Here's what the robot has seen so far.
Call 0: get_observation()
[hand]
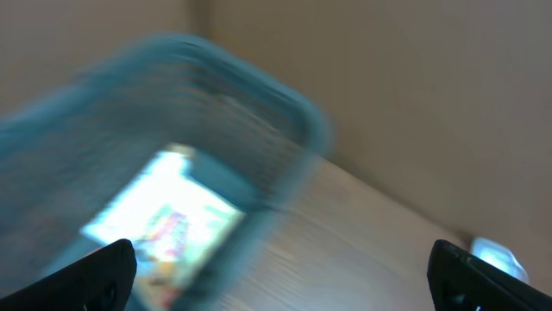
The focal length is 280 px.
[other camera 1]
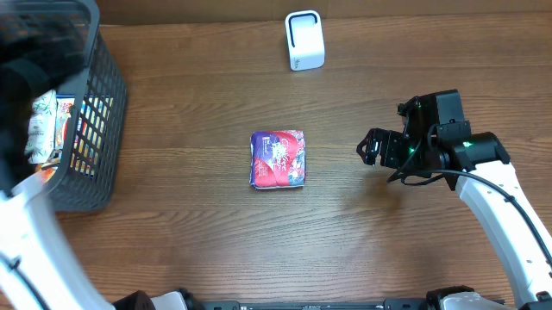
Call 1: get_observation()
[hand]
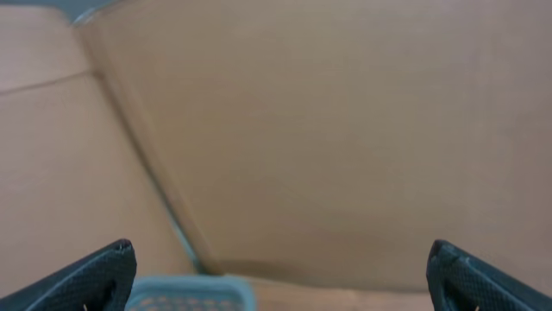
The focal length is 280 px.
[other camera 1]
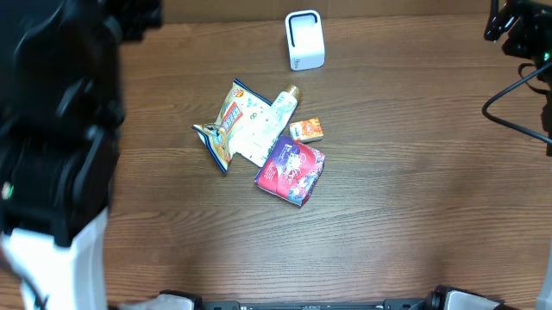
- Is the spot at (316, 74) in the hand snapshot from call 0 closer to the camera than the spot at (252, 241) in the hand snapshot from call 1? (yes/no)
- yes
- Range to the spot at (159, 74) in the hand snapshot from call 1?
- ~59.1 centimeters
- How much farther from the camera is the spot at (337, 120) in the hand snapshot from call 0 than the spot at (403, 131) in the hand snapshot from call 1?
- 14.3 centimeters
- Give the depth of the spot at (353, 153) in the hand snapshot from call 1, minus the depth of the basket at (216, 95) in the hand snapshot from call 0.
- 8.6 centimeters
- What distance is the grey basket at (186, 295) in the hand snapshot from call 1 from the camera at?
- ~52.4 centimeters
